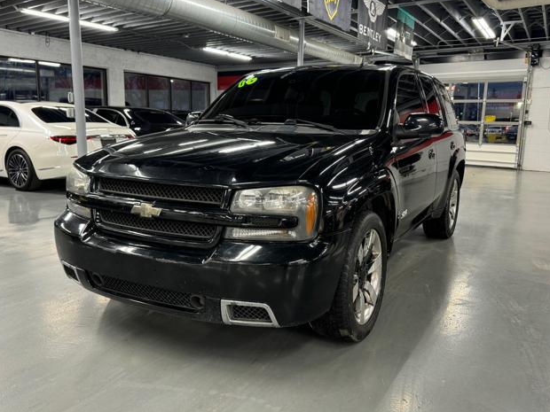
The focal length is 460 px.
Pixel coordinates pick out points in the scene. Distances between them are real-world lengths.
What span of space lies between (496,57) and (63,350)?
15.3m

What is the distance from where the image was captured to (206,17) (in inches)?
304

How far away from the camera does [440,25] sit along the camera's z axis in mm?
12099

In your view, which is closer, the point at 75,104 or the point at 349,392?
the point at 349,392

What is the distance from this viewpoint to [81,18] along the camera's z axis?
10.7 meters

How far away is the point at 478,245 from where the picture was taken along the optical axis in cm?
449

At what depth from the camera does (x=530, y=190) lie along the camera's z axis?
9153mm

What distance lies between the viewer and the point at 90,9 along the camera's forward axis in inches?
396

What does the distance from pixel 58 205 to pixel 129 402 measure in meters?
4.89

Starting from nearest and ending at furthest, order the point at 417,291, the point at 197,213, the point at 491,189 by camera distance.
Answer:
the point at 197,213
the point at 417,291
the point at 491,189

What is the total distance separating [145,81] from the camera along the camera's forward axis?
1641cm

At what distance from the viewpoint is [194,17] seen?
7565 millimetres

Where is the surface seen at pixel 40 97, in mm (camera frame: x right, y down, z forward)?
(-6828, -3175, 13388)

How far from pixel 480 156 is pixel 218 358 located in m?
14.2

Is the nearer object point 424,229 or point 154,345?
point 154,345

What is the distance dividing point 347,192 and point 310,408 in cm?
92

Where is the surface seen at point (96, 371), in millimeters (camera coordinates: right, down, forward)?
(-818, 759, 2101)

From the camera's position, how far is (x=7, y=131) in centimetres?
707

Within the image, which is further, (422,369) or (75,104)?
(75,104)

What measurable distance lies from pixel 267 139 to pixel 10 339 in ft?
5.60

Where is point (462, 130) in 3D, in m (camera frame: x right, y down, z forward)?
(1.97, -0.79, 4.81)

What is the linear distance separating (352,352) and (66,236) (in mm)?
1525

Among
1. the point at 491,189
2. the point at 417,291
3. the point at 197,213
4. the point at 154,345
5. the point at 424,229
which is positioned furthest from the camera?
the point at 491,189
